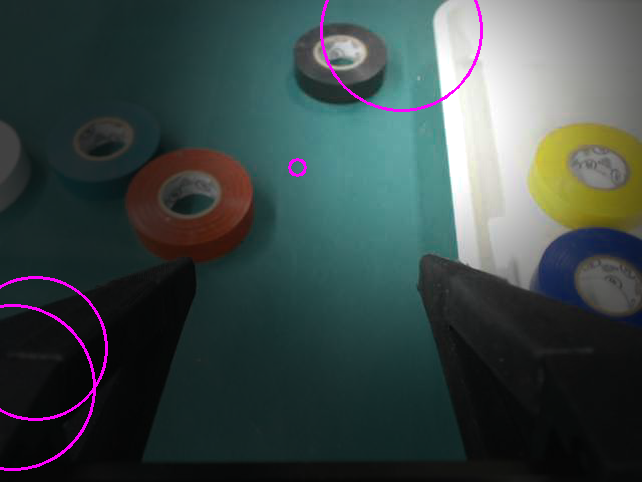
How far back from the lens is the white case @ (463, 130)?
It's 38.0 cm away.
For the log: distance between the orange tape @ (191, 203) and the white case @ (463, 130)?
I'd say 16.8 cm.
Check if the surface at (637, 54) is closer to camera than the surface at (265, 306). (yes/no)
no
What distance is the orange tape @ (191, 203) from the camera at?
I'd estimate 39.6 cm.
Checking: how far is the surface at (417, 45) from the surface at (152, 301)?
Just about 40.5 cm.
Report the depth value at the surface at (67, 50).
The camera is 47.5 cm from the surface at (67, 50).
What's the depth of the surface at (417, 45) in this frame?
Close to 48.3 cm.
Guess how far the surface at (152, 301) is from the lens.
12.7 cm.
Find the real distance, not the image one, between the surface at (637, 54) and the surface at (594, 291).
Approximately 21.2 cm.
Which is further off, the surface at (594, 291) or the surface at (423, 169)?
The surface at (423, 169) is the farther one.
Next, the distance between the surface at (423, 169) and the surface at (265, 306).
Somewhere around 13.9 cm.
